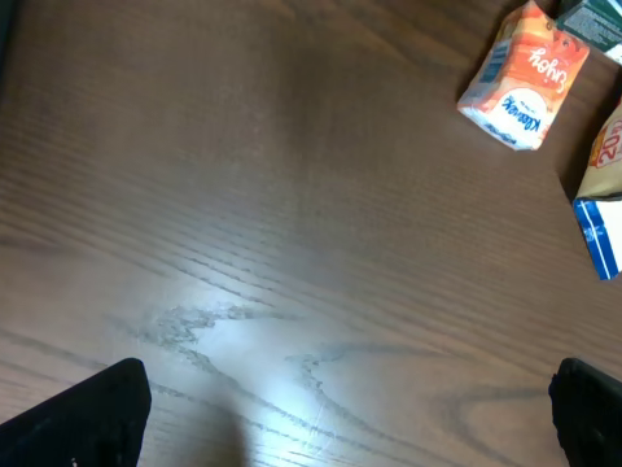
depth reading for the orange pack at column 512, row 99: 25 centimetres
the orange pack at column 512, row 99 in-plane fingertip correction: right: 10 centimetres / up: 4 centimetres
